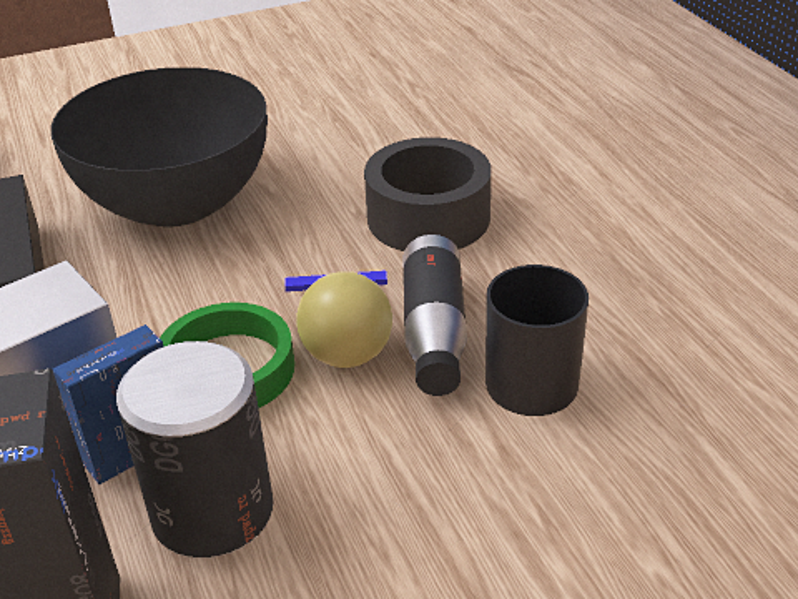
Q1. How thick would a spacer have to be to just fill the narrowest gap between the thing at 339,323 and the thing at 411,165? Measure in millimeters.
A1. 98

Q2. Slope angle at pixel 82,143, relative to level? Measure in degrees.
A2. 68

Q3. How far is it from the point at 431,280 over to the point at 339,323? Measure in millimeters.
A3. 84

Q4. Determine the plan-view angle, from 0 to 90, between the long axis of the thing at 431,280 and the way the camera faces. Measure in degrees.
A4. 1

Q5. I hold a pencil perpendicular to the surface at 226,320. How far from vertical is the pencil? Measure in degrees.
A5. 90

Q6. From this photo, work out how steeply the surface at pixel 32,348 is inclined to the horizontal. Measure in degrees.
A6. 89

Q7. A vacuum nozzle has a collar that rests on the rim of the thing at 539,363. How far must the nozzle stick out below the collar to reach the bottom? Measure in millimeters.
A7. 71

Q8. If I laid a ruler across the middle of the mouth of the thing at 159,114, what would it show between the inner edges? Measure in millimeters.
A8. 171

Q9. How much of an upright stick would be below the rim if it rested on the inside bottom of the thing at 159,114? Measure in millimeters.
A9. 77

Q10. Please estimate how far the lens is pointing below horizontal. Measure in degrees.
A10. 39

